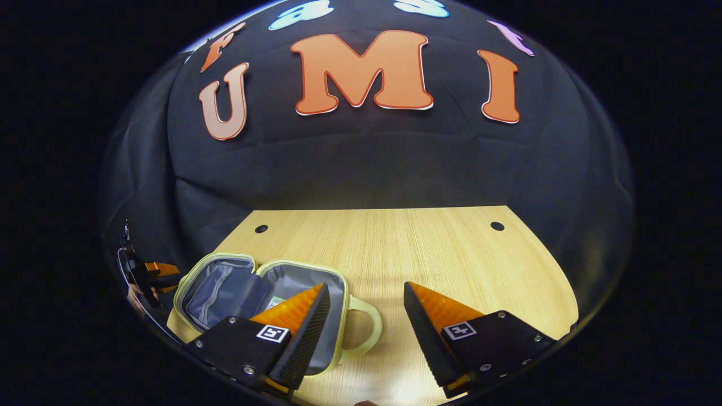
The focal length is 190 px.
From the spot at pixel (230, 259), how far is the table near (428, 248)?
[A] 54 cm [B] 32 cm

A

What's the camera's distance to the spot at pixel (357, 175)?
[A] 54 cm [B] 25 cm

A

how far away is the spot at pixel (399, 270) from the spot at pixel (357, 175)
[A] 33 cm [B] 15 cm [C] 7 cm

A

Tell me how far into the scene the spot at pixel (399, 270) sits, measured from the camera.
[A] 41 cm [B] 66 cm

A

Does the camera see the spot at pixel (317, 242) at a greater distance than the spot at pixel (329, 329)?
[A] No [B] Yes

B

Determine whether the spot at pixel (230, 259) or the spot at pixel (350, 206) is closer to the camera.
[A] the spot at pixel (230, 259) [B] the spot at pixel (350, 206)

A

